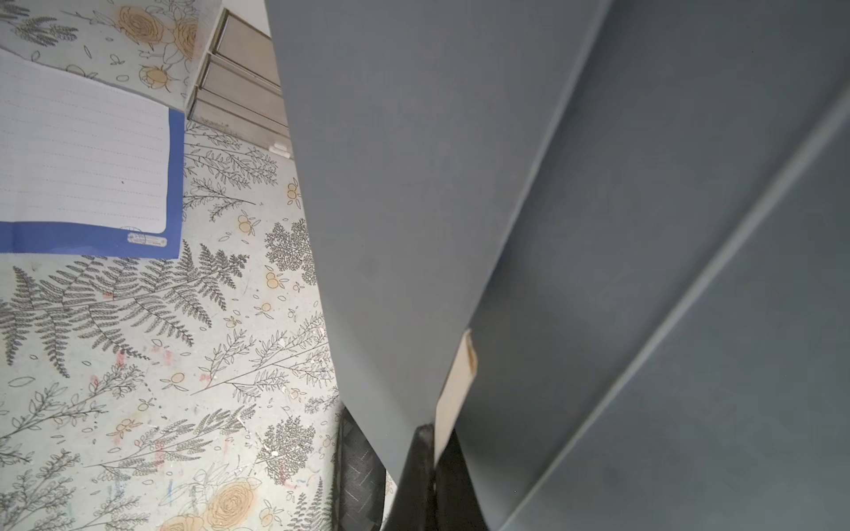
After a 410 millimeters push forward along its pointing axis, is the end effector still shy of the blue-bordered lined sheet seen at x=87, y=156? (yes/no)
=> No
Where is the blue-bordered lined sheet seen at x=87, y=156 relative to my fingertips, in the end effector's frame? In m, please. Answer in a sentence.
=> The TCP reaches the blue-bordered lined sheet seen at x=87, y=156 after a tool-frame translation of 0.264 meters to the left, 0.055 meters up and 0.179 meters forward.
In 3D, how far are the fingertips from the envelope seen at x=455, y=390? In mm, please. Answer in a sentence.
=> The gap from the gripper tips to the envelope seen at x=455, y=390 is around 32 millimeters.
